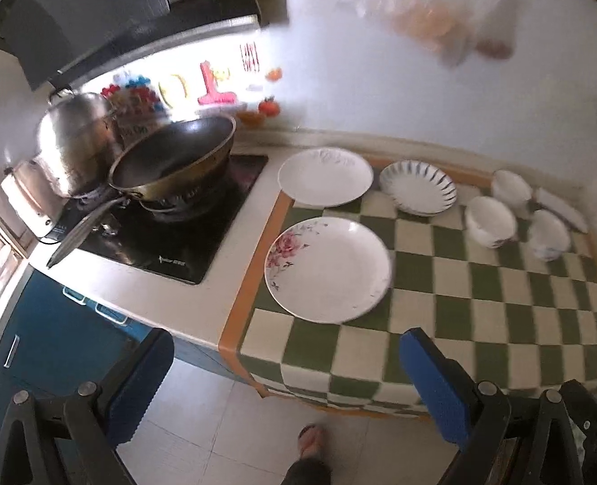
### Quick one: how much further out is the plain white plate at (325,176) than the flowered plate at (327,267)? (in mm)
approx. 157 mm

### Give the depth of the black hob at (176,231) relative to the camera. (in mm)
approx. 555 mm

### How far does the camera sit from the wok at (171,159)? (in mm)
approx. 619 mm

### Estimate depth: the steel pot at (74,141). (in mm)
approx. 493 mm

### Which one is deeper in the image, point (400,118) or point (175,375)?
point (175,375)

### How far away from the viewer does the striped plate at (417,187) sit? (in mm)
approx. 580 mm

### Let me know the depth of point (339,420). (in mm)
approx. 915 mm

